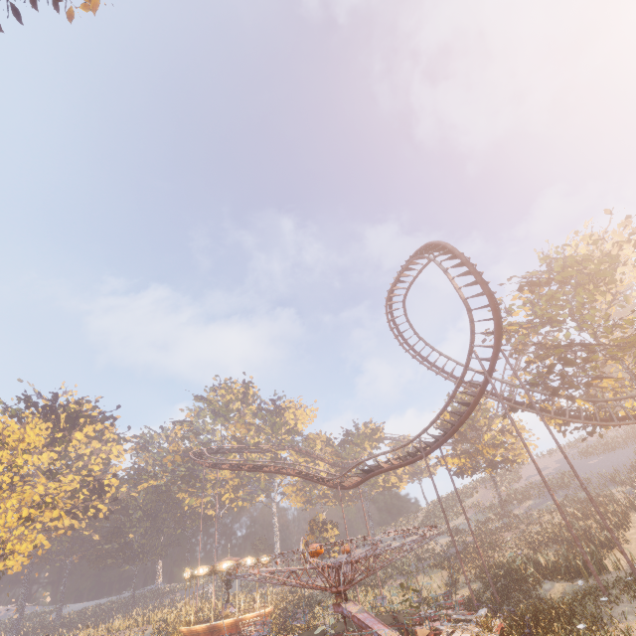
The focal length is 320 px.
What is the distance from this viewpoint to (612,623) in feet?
34.6

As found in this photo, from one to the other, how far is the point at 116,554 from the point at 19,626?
15.8m

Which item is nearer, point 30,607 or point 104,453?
point 104,453

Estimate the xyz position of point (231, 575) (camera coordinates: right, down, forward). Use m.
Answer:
(-3.71, 11.00, 13.57)

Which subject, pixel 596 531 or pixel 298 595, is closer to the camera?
pixel 596 531

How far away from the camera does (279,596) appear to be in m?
35.7

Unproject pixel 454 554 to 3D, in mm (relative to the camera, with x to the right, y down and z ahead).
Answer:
(14381, 24840, 33469)

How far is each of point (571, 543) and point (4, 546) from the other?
47459mm

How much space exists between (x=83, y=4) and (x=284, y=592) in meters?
54.8

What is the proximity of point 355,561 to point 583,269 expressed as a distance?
26.7 meters

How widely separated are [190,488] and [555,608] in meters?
74.8

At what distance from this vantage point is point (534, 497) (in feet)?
144

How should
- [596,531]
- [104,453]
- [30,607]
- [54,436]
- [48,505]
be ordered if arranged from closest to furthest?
[596,531]
[48,505]
[54,436]
[104,453]
[30,607]

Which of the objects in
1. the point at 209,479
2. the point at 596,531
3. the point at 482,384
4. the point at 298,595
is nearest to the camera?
the point at 482,384

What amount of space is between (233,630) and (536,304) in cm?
3533

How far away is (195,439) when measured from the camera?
73.2 m

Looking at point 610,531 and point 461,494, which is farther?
point 461,494

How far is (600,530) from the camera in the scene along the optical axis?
25.4 meters

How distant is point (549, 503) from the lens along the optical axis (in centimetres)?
3703

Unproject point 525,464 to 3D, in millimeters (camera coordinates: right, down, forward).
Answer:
(41619, 29442, 63875)

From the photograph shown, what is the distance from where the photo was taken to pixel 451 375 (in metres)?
30.0

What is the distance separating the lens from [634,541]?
21.9 m

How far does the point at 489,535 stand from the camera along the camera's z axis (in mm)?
36250
